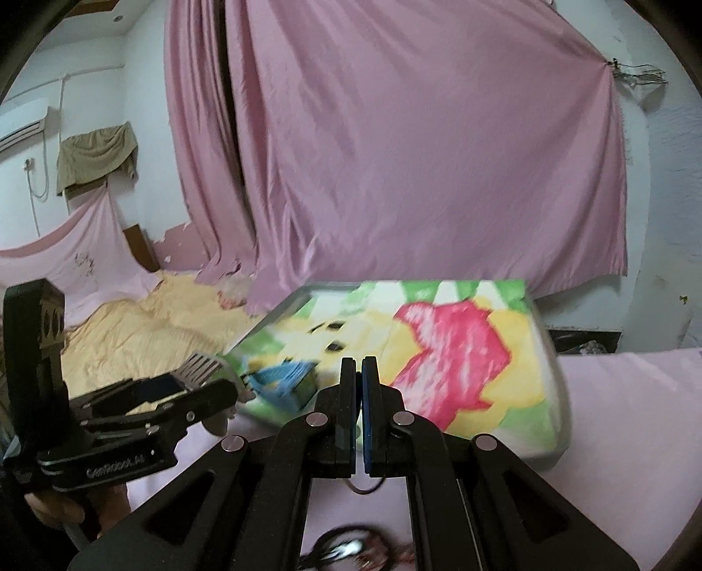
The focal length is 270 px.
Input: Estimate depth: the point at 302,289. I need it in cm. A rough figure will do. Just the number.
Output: 43
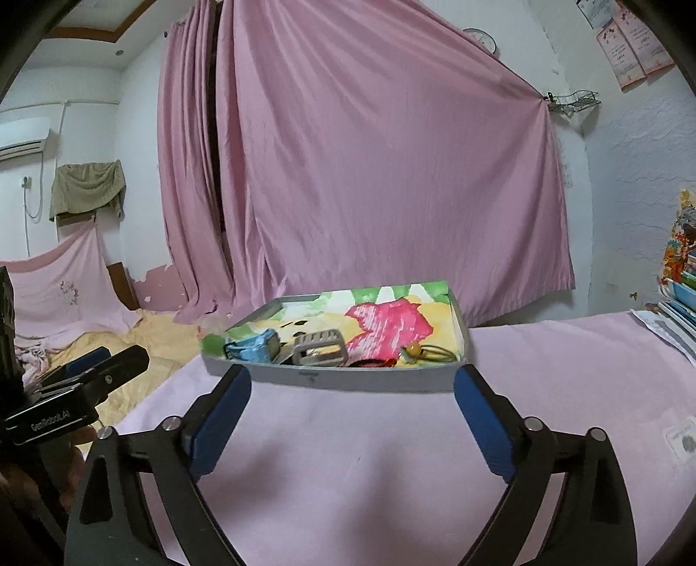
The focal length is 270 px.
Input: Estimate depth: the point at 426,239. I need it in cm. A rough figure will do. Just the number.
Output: 101
